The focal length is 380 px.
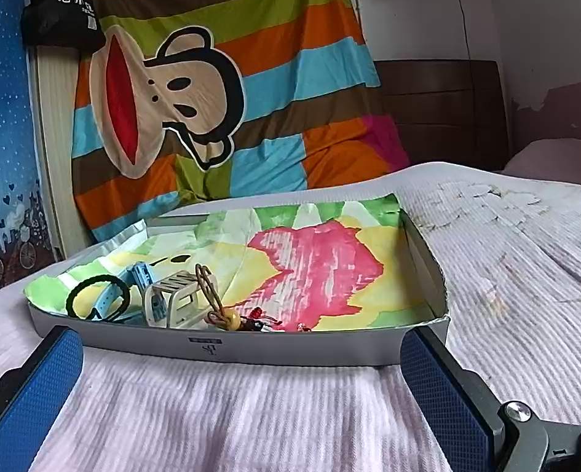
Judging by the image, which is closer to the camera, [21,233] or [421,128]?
[21,233]

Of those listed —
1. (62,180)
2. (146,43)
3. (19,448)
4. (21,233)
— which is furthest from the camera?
(146,43)

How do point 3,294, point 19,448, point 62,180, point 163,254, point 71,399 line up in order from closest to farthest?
1. point 19,448
2. point 71,399
3. point 3,294
4. point 163,254
5. point 62,180

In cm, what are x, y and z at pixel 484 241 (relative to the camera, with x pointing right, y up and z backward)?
(20.0, -0.7, -35.2)

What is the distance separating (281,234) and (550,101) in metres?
1.373

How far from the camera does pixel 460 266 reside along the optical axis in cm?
32.7

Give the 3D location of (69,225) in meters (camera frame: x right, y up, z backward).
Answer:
(-0.874, 0.035, -1.318)

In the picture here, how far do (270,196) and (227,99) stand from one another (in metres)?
1.056

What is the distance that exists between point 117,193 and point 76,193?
206mm

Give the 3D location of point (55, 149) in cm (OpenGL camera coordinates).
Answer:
(-89.8, 33.3, -122.7)

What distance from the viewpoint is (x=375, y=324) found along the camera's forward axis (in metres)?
0.281

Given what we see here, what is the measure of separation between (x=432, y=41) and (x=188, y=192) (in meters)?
1.296

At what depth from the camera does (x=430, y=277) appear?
11.92 inches

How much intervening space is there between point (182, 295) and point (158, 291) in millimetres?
21

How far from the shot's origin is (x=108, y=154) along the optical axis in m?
1.327

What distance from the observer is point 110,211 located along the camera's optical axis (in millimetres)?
1344

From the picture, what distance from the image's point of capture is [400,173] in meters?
0.578

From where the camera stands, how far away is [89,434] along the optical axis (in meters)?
0.186

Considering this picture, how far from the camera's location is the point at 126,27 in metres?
1.375

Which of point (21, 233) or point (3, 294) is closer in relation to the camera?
point (3, 294)

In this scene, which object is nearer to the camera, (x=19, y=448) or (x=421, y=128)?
(x=19, y=448)

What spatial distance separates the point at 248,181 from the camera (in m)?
1.318

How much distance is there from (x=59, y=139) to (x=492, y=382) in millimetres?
1542
